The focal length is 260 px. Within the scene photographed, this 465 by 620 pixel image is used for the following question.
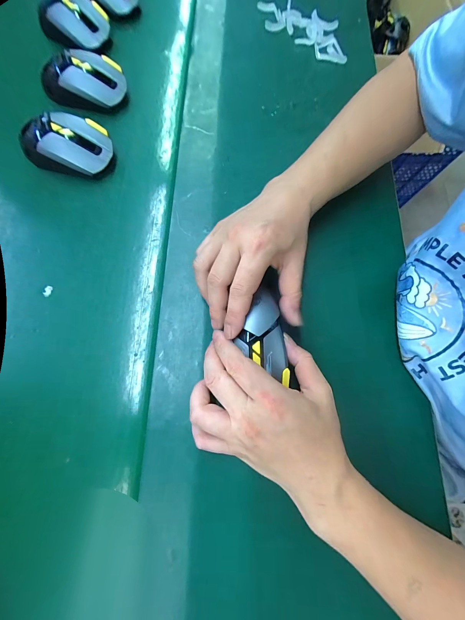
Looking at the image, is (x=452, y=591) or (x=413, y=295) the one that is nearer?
(x=452, y=591)

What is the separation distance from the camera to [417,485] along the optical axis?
9.51 inches

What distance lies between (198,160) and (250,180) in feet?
0.237

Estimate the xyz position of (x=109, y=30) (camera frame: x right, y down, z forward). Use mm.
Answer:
(-197, -449, 413)

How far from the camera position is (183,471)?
0.242 meters

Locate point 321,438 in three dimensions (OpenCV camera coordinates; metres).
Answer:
(0.070, 0.102, 0.203)

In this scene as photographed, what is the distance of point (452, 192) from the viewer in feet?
3.633

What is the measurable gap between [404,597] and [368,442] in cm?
9.8

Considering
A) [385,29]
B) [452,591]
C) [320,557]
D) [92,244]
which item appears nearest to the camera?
[452,591]

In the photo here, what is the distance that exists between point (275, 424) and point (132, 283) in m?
0.213

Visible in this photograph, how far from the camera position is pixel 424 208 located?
1.127m

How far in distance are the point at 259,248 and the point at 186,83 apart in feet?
1.096

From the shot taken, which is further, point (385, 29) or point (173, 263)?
point (385, 29)

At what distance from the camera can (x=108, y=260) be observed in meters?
0.305

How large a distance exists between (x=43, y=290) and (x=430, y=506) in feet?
1.452

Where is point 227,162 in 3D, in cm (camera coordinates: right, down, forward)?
(-0.6, -19.4, 33.9)

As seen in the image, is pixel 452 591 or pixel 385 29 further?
pixel 385 29

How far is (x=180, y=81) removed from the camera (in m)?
0.385

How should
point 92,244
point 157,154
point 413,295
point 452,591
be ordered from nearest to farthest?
point 452,591 → point 413,295 → point 92,244 → point 157,154

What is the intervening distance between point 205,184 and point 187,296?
0.494 ft

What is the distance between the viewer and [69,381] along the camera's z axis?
0.893 ft

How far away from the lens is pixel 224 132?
13.86 inches

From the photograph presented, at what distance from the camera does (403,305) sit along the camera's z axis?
27.5cm
